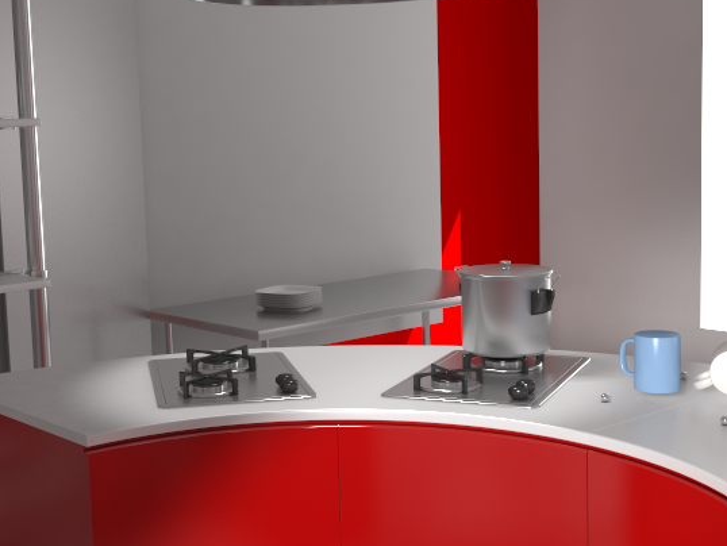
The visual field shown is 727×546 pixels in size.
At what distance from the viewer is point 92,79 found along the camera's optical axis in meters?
4.36

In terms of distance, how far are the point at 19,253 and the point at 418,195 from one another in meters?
2.09

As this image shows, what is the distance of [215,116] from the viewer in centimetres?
484

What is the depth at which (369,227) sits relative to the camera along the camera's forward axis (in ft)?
17.9

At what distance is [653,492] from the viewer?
1879mm

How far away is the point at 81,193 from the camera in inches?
172

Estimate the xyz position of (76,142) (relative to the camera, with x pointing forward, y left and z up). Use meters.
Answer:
(4.34, 1.05, 0.48)

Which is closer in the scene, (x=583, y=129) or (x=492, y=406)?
(x=492, y=406)

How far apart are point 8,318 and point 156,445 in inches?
90.6

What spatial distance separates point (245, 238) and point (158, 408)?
282 centimetres

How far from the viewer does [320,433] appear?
217cm

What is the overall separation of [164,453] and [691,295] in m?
4.46

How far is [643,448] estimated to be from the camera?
189 centimetres

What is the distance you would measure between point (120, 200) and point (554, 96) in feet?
9.64

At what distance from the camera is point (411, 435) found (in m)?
2.15

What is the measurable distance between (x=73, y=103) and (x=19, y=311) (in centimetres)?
78

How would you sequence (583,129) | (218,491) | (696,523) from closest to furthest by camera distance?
(696,523), (218,491), (583,129)

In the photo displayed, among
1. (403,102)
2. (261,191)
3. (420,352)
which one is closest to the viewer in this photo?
(420,352)

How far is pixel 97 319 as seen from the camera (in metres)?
4.46

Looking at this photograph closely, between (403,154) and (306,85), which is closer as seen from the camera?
(306,85)

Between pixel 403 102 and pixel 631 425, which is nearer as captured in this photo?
pixel 631 425

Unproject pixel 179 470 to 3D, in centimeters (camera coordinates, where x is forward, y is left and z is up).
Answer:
(212, 33, -35)

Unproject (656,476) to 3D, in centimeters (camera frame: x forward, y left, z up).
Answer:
(187, -45, -31)
